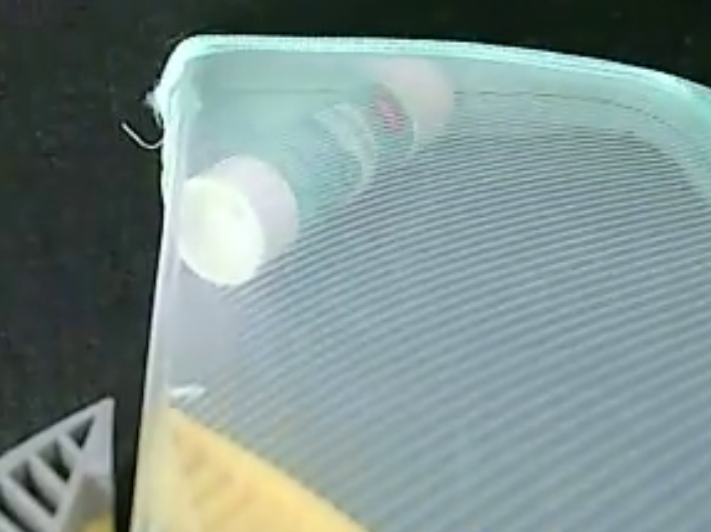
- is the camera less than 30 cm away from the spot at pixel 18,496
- yes
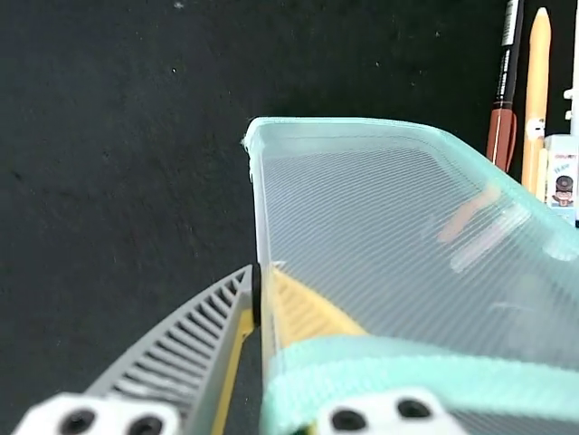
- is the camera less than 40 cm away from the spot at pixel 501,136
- yes
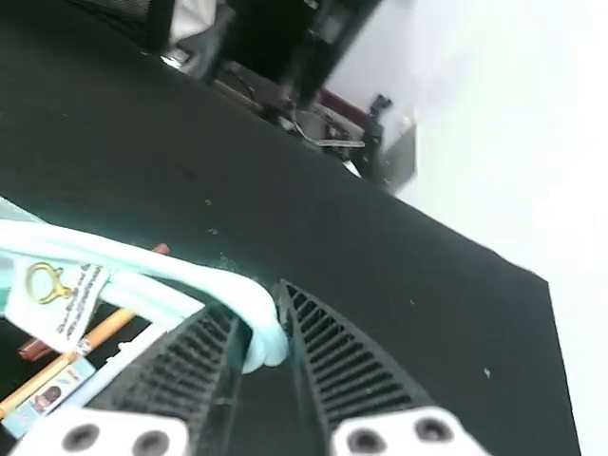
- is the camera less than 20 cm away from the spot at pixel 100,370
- no
